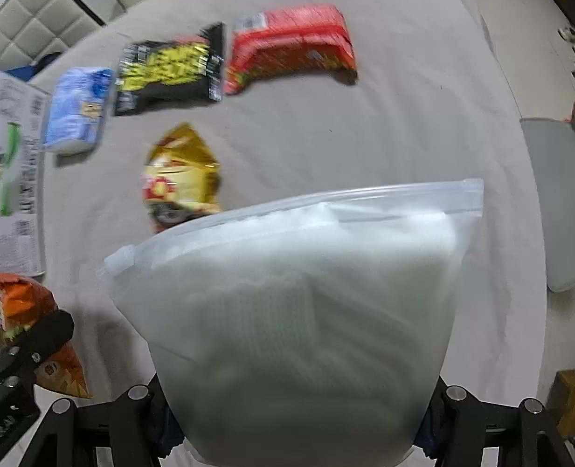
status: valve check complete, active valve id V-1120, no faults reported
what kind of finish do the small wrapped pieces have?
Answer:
they have a shiny, crinkly wrapper finish.
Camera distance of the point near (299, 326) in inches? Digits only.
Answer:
2.6
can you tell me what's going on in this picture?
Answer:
a gripper is at the bottom of the view with a big whitish translucent item in front of it, above a pale surface with a few small shiny wrapped pieces in different colors scattered around.
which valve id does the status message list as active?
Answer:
the active valve id is V-1120.
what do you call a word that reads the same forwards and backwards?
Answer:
it's called a palindrome.
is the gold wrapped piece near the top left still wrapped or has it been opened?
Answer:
it looks like it's still wrapped up.
